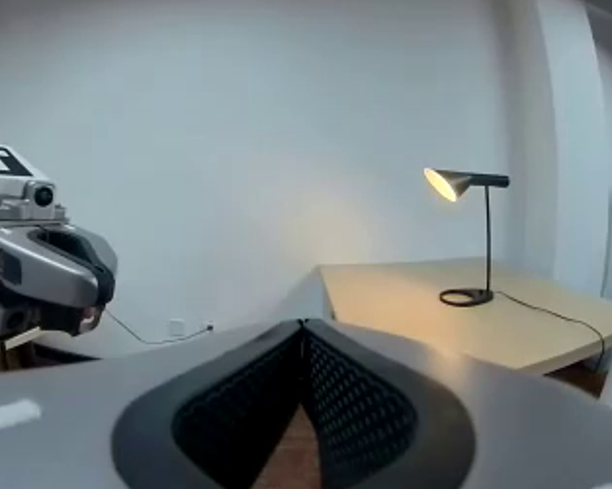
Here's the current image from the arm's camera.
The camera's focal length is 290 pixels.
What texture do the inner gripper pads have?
The inner pads have a grid of small raised or dimpled marks.

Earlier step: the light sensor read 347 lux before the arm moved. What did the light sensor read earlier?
The light sensor read 347 lux.

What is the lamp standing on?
The lamp is standing on the light wooden-looking table.

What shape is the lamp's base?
A round ring

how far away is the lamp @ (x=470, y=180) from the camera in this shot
0.87 meters.

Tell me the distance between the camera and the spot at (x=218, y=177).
1.32 meters.

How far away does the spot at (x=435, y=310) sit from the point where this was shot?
0.90 meters.

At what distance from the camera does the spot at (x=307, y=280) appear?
1.44 meters.

